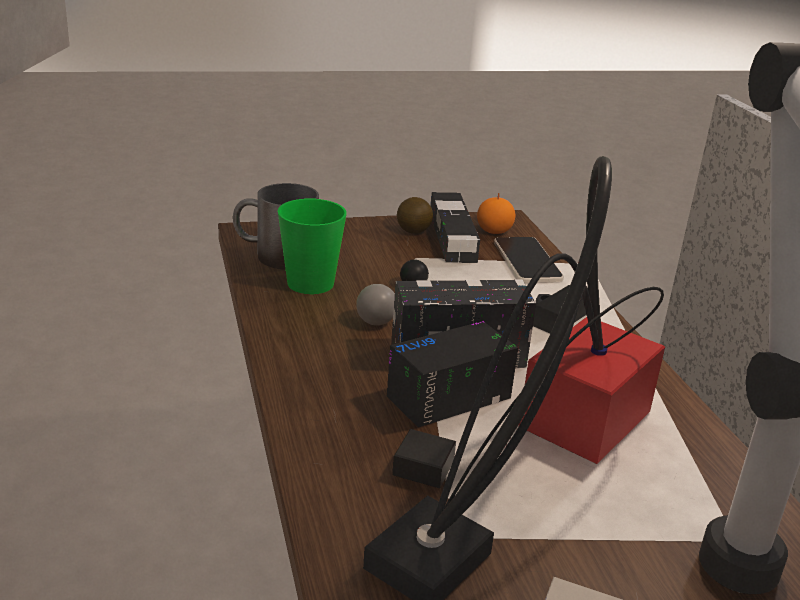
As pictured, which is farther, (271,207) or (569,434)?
(271,207)

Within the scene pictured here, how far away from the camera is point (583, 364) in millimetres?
960

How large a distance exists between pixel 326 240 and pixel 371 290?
0.328ft

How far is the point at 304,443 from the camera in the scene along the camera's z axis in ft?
3.141

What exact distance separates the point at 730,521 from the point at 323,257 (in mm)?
619

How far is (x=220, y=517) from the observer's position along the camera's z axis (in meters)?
2.040

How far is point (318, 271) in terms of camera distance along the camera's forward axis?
4.030 feet

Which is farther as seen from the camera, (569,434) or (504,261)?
(504,261)

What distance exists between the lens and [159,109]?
15.126ft

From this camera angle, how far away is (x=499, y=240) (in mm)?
1424

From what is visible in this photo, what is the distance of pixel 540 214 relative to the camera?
12.201 ft

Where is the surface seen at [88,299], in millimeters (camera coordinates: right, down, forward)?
(-966, -2, 2864)

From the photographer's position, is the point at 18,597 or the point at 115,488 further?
the point at 115,488

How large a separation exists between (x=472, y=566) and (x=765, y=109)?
17.80 inches

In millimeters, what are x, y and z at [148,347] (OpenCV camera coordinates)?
(-719, 136, 2641)

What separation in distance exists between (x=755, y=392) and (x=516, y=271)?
605 mm

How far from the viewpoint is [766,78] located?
0.737 metres
